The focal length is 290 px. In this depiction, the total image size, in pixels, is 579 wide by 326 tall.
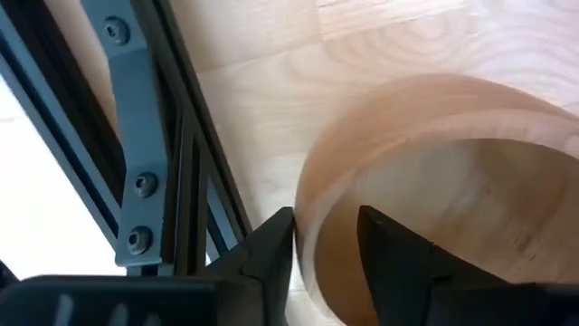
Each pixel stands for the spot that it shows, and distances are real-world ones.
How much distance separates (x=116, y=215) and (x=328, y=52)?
135 mm

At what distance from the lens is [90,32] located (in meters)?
0.131

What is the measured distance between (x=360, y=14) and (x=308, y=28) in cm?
2.2

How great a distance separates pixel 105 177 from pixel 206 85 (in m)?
0.069

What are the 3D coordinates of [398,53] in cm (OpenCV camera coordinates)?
(4.5, -4.7, 12.3)

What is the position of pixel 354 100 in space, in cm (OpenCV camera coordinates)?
(2.8, -3.0, 13.4)

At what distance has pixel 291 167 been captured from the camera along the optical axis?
152mm

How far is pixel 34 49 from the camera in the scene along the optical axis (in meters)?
0.121

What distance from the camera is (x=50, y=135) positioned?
13.6 cm

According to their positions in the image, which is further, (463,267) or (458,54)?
(458,54)

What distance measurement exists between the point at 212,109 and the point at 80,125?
0.061 m

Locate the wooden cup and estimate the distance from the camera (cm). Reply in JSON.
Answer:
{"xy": [452, 189], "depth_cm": 13.3}

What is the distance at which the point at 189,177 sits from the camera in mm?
116

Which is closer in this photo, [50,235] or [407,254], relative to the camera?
[407,254]

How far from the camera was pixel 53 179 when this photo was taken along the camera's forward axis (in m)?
0.177

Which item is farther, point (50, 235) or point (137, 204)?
point (50, 235)

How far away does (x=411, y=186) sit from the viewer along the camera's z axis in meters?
0.136

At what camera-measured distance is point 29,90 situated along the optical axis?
128 mm
